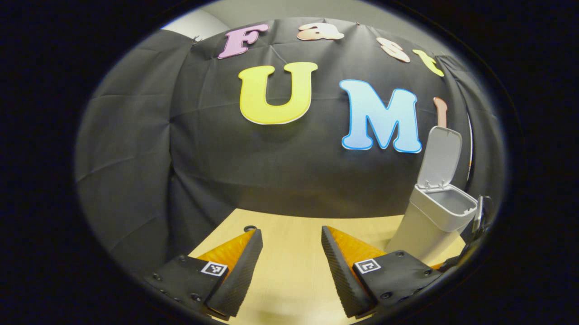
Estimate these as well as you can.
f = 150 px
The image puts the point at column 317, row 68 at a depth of 47 centimeters.
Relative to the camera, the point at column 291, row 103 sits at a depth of 52 centimeters.
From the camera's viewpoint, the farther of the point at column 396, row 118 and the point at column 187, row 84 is the point at column 187, row 84.
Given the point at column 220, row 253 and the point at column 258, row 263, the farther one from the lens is the point at column 258, row 263.
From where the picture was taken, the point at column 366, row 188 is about 54 centimeters away.
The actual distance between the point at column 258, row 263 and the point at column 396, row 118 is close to 80 centimeters.
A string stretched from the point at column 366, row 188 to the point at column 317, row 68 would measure 62 centimeters.
